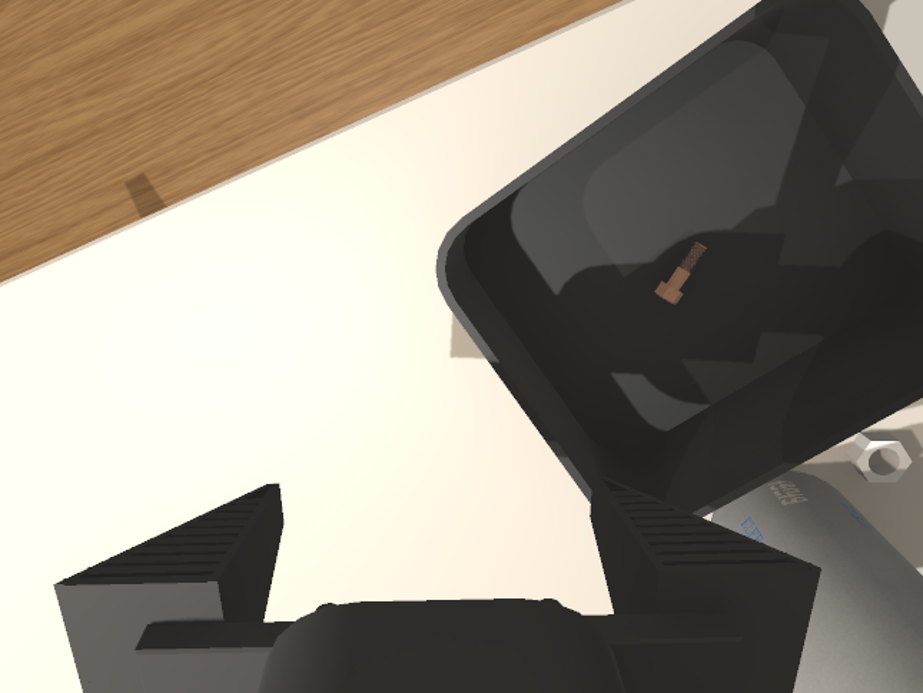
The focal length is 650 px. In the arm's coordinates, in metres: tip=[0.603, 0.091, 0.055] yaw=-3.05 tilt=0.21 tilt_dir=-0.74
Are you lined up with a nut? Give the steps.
Nut: pixel (887, 466)
Where the gripper would land: (474, 365)
Gap right in the picture ≈ 0.153 m
Gap up in the picture ≈ -0.034 m
Picture right, in the arm's axes = (cos(yaw), sin(yaw)) = (cos(-3.05), sin(-3.05)) = (-0.996, -0.091)
Picture up, in the arm's axes = (-sin(yaw), cos(yaw)) = (0.091, -0.996)
Move = gap right × picture right + gap up × picture up = 0.153 × (-0.996, -0.091) + (-0.034) × (0.091, -0.996) = (-0.155, 0.020) m
Goal = tip + move = (0.603, 0.091) + (-0.155, 0.020) = (0.448, 0.111) m
Distance to move = √((-0.155)² + 0.020²) = 0.156 m
Lined up (within 0.02 m)? 0.156 ≥ 0.02, so no
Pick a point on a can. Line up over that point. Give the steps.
Can: pixel (857, 593)
Where the gripper would land: (474, 365)
Gap right in the picture ≈ 0.109 m
Gap up in the picture ≈ -0.038 m
Picture right, in the arm's axes = (cos(yaw), sin(yaw)) = (cos(-3.05), sin(-3.05)) = (-0.996, -0.091)
Picture up, in the arm's axes = (-sin(yaw), cos(yaw)) = (0.091, -0.996)
Move = gap right × picture right + gap up × picture up = 0.109 × (-0.996, -0.091) + (-0.038) × (0.091, -0.996) = (-0.112, 0.028) m
Goal = tip + move = (0.603, 0.091) + (-0.112, 0.028) = (0.491, 0.119) m
Distance to move = √((-0.112)² + 0.028²) = 0.115 m
Lined up already (within 0.02 m)? 0.115 ≥ 0.02, so no
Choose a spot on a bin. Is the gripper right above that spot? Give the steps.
Bin: pixel (776, 278)
Where the gripper would land: (474, 365)
Gap right in the picture ≈ 0.109 m
Gap up in the picture ≈ 0.035 m
Picture right, in the arm's axes = (cos(yaw), sin(yaw)) = (cos(-3.05), sin(-3.05)) = (-0.996, -0.091)
Picture up, in the arm's axes = (-sin(yaw), cos(yaw)) = (0.091, -0.996)
Move = gap right × picture right + gap up × picture up = 0.109 × (-0.996, -0.091) + 0.035 × (0.091, -0.996) = (-0.105, -0.045) m
Goal = tip + move = (0.603, 0.091) + (-0.105, -0.045) = (0.498, 0.046) m
Distance to move = √((-0.105)² + (-0.045)²) = 0.114 m
Lined up (within 0.02 m)? 0.114 ≥ 0.02, so no
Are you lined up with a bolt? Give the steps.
Bolt: pixel (680, 277)
Where the gripper would land: (474, 365)
Gap right in the picture ≈ 0.075 m
Gap up in the picture ≈ 0.036 m
Picture right, in the arm's axes = (cos(yaw), sin(yaw)) = (cos(-3.05), sin(-3.05)) = (-0.996, -0.091)
Picture up, in the arm's axes = (-sin(yaw), cos(yaw)) = (0.091, -0.996)
Move = gap right × picture right + gap up × picture up = 0.075 × (-0.996, -0.091) + 0.036 × (0.091, -0.996) = (-0.071, -0.043) m
Goal = tip + move = (0.603, 0.091) + (-0.071, -0.043) = (0.532, 0.048) m
Distance to move = √((-0.071)² + (-0.043)²) = 0.083 m
Lined up (within 0.02 m)? 0.083 ≥ 0.02, so no
